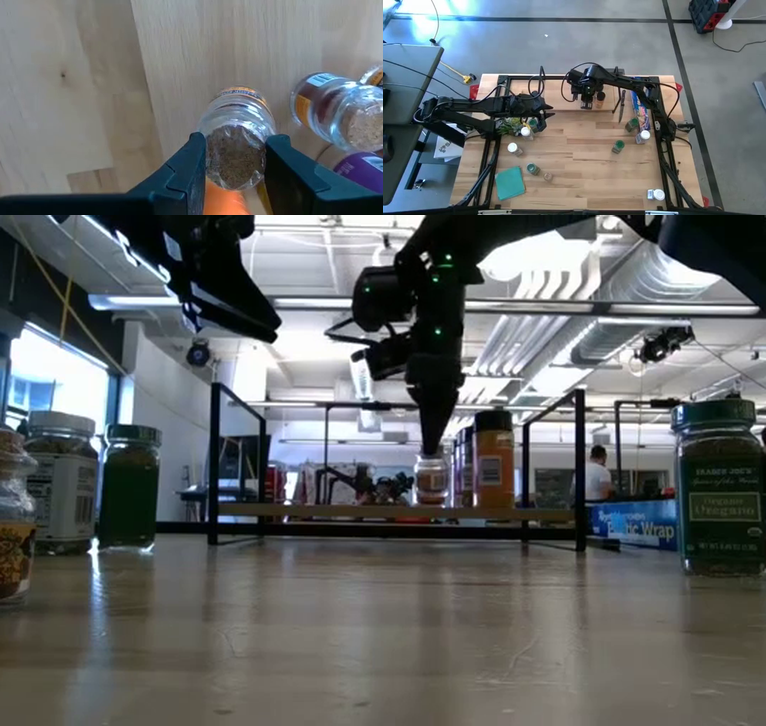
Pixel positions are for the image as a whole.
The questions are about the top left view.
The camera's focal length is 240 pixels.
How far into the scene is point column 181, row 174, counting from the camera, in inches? 2.7
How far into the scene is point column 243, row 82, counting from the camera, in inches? 6.5
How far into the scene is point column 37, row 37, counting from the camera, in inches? 7.7
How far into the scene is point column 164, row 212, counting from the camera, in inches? 1.7
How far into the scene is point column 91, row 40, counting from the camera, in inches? 7.8
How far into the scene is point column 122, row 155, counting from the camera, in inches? 8.9
